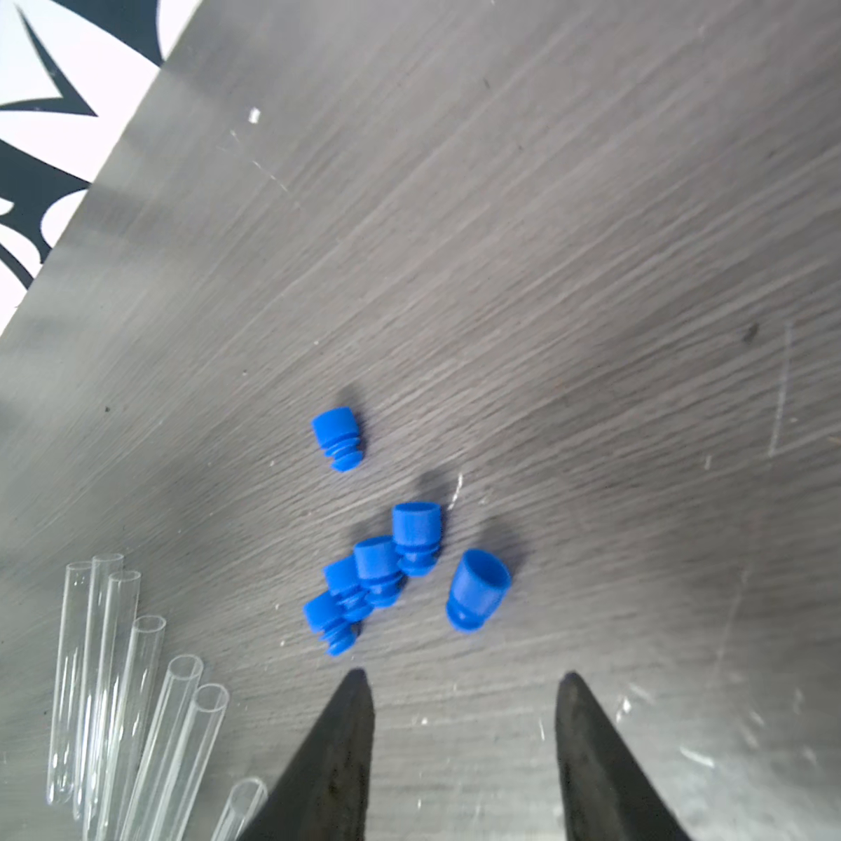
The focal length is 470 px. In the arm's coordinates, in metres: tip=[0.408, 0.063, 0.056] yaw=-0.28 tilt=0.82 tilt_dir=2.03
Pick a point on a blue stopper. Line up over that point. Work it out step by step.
Blue stopper: pixel (481, 585)
Spot straight below the gripper: (576, 635)
Error right in the image: about -0.022 m
Error up in the image: about 0.012 m
Image right, in the arm's axes = (cos(yaw), sin(yaw)) = (cos(-0.28), sin(-0.28)) = (0.961, -0.276)
Image up, in the arm's axes = (-sin(yaw), cos(yaw)) = (0.276, 0.961)
Move = error right * image right + error up * image up = -0.022 * (0.961, -0.276) + 0.012 * (0.276, 0.961) = (-0.018, 0.018) m
Goal = tip + move = (0.408, 0.063) + (-0.018, 0.018) = (0.390, 0.081) m
Length of the move = sqrt((-0.018)^2 + 0.018^2) = 0.025 m
Already lined up (within 0.02 m)? 0.025 >= 0.02, so no
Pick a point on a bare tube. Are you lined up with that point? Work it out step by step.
Bare tube: pixel (181, 681)
Spot straight below the gripper: (576, 635)
Error right in the image: about -0.217 m
Error up in the image: about -0.058 m
Image right, in the arm's axes = (cos(yaw), sin(yaw)) = (cos(-0.28), sin(-0.28)) = (0.961, -0.276)
Image up, in the arm's axes = (-sin(yaw), cos(yaw)) = (0.276, 0.961)
Move = error right * image right + error up * image up = -0.217 * (0.961, -0.276) + (-0.058) * (0.276, 0.961) = (-0.225, 0.004) m
Goal = tip + move = (0.408, 0.063) + (-0.225, 0.004) = (0.183, 0.067) m
Length of the move = sqrt((-0.225)^2 + 0.004^2) = 0.225 m
Lined up (within 0.02 m)? 0.225 >= 0.02, so no
